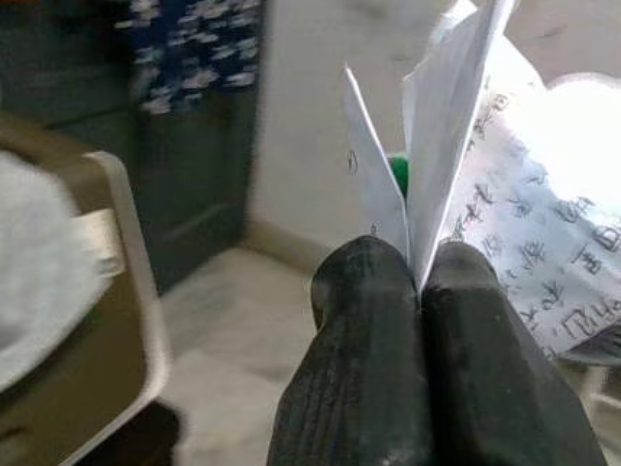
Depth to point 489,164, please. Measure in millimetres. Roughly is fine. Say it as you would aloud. one hundred sixteen millimetres
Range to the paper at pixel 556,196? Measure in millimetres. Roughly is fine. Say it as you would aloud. one hundred nine millimetres
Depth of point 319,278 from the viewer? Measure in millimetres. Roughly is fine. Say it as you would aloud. eighty-five millimetres
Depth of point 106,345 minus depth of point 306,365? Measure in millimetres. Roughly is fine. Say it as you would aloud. three hundred seventy-eight millimetres
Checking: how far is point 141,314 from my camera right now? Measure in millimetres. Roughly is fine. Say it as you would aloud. four hundred seventy-seven millimetres
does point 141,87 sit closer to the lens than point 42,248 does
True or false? false
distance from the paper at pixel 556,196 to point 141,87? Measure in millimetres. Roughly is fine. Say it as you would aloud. one thousand twelve millimetres
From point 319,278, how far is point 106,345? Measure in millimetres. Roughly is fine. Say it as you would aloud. three hundred ninety-eight millimetres
